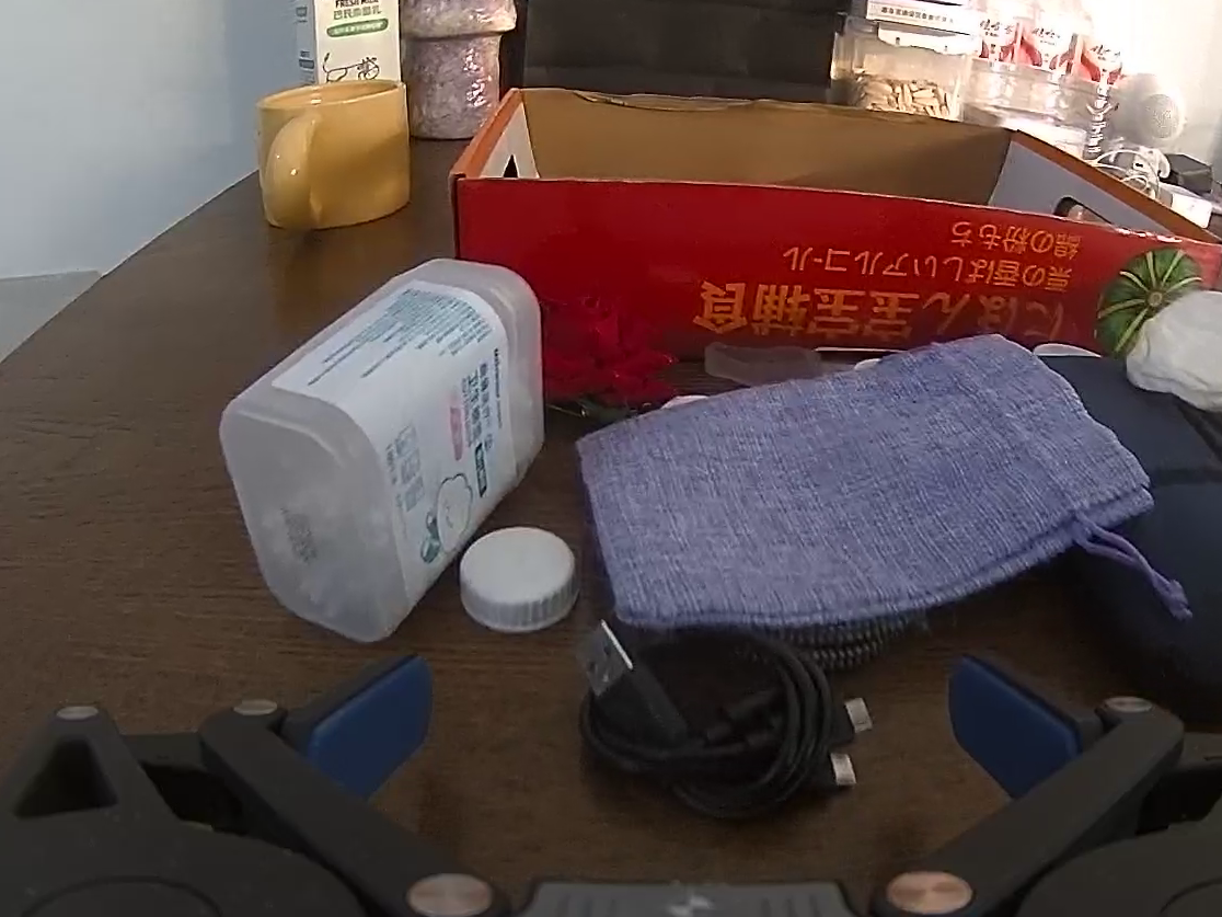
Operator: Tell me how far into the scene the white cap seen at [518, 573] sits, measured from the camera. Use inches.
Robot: Approximately 7.6 inches.
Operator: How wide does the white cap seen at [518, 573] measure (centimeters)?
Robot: Around 2.8 centimeters across.
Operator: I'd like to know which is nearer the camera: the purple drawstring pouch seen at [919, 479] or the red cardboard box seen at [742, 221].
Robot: Should be the purple drawstring pouch.
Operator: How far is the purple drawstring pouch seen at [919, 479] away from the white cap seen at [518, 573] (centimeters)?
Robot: Around 10.5 centimeters, point to point.
